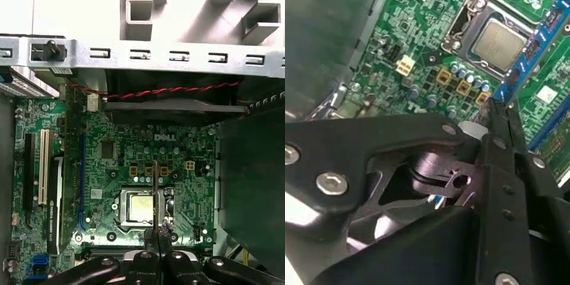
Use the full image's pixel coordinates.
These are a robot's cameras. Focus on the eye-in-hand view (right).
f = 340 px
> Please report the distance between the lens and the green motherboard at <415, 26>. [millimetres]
264 mm
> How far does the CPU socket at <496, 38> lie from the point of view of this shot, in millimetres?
252 mm
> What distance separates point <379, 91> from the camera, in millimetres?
296 mm
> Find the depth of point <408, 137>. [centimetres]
10.4 cm
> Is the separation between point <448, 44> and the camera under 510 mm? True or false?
true
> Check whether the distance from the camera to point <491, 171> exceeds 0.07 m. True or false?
true
